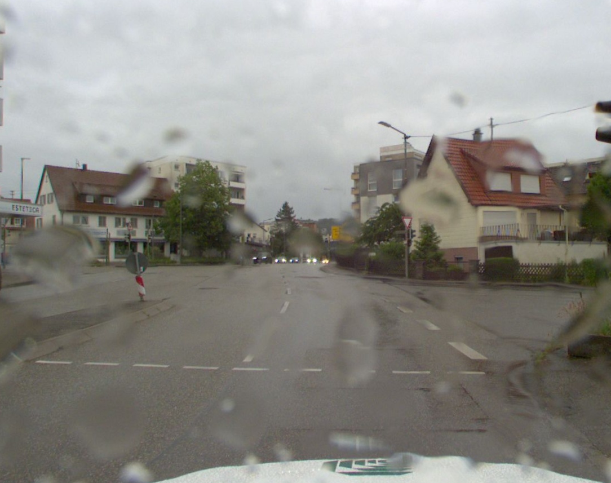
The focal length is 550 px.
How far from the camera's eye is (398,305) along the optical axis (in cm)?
1504

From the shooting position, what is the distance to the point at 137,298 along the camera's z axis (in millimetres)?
15050

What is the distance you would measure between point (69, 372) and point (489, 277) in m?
24.3

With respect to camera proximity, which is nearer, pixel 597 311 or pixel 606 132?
pixel 606 132

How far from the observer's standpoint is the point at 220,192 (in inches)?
3062

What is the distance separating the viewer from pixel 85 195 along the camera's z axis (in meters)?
75.3

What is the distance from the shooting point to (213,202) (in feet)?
242

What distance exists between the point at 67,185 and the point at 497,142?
2329 inches

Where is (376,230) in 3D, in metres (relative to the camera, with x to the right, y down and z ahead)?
(5.68, -0.84, 41.85)

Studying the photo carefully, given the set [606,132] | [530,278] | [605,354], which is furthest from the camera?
[530,278]

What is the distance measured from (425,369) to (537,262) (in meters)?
25.0

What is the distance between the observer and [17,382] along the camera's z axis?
6.68 metres

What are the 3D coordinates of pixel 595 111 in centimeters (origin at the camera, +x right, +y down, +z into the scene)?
(317, -139, 568)

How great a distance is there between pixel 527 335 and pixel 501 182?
2524 centimetres

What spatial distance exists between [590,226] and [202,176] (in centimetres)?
5246

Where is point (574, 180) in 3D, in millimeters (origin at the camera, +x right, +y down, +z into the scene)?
(27137, -6078, 52523)

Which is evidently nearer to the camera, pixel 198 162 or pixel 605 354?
pixel 605 354

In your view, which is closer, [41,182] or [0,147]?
[0,147]

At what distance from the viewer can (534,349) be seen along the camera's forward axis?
7237mm

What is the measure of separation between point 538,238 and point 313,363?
2965 cm

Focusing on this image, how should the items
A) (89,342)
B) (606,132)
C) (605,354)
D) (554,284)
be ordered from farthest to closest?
(554,284) → (89,342) → (605,354) → (606,132)

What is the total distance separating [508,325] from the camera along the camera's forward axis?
1098cm

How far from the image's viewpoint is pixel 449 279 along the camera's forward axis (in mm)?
29083
